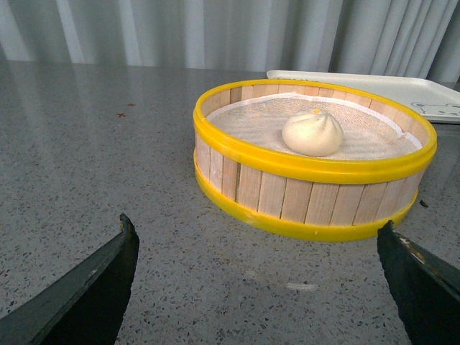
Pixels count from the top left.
The forward distance from the fingertips along the gripper's pointing direction to the yellow-rimmed wooden steamer basket at pixel (309, 195) is 8 centimetres.
Projected onto the approach axis, the distance from the fingertips to the cream-white bun at pixel (313, 132) comes to 17 centimetres.
To be in line with the cream-white bun at pixel (313, 132), the fingertips should slide 7 centimetres to the right.
